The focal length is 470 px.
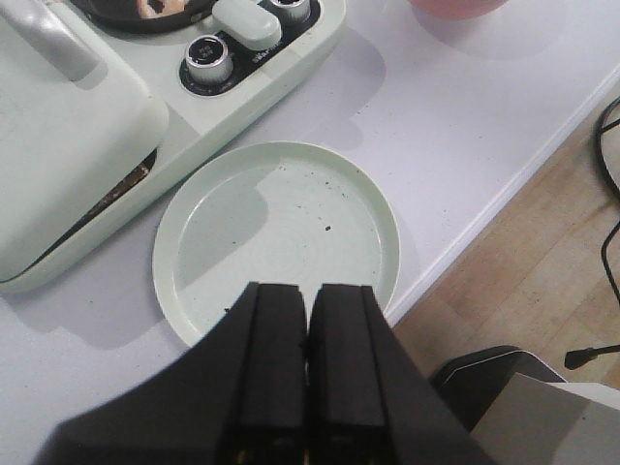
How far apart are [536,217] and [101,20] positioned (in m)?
1.170

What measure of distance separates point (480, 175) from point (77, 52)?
30.6cm

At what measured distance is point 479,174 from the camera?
1.296 feet

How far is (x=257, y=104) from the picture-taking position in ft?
1.233

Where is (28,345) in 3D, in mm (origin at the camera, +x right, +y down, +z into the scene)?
(-207, 98, 351)

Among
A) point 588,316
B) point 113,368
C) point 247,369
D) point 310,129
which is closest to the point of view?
point 247,369

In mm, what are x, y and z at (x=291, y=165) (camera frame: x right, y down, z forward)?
(-17, -39, 399)

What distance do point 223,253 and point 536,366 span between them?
800 millimetres

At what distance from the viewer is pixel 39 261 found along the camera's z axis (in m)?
0.315

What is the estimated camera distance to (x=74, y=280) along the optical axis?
1.214ft

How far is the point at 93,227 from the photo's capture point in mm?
329

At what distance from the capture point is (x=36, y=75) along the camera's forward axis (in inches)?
11.94

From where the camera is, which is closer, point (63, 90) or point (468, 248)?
point (63, 90)

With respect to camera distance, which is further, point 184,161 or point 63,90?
point 184,161

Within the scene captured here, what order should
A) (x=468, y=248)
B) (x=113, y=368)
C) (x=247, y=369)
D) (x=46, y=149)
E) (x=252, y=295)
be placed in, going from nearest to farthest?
(x=247, y=369) < (x=252, y=295) < (x=46, y=149) < (x=113, y=368) < (x=468, y=248)

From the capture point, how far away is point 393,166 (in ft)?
1.317

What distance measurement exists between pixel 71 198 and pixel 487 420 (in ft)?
2.615

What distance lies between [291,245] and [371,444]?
30.3 centimetres

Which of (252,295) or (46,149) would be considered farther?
(46,149)

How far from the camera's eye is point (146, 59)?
0.381 meters

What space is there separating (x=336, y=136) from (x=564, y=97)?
205mm

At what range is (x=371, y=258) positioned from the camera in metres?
0.364

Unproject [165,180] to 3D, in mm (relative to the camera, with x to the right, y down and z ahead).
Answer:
(-109, -23, 355)
